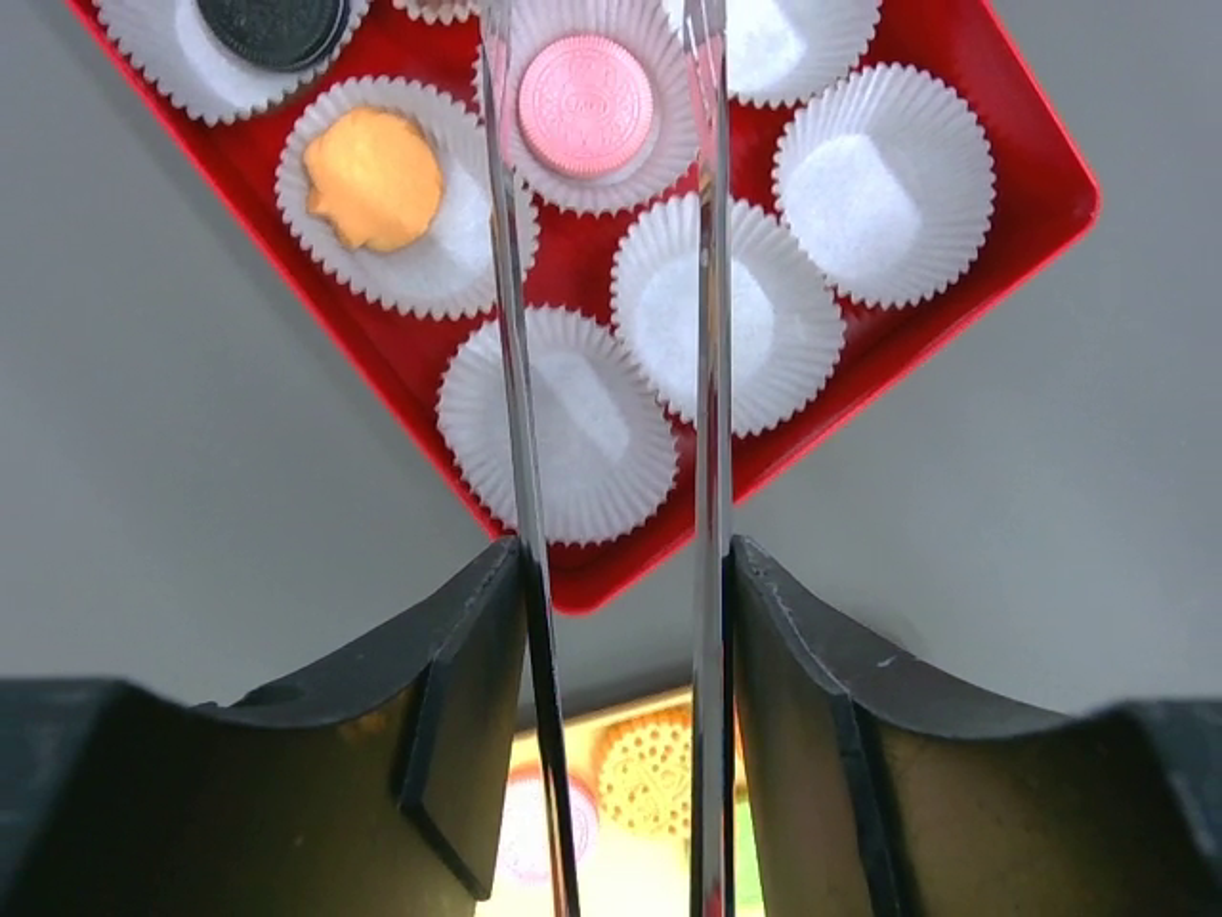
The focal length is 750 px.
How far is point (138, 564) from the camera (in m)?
0.255
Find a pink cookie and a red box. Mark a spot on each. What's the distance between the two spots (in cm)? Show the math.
Pink cookie: at (587, 106), depth ≈ 24.6 cm
Red box: at (1041, 163), depth ≈ 22.1 cm
Difference in the image plane ≈ 14.0 cm
Depth difference = 24.6 - 22.1 = 2.5 cm
Total distance = √(difference in the image plane² + depth difference²) = √(14.0² + 2.5²) = 14.2 cm
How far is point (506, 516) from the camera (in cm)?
23.7
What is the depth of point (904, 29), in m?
0.234
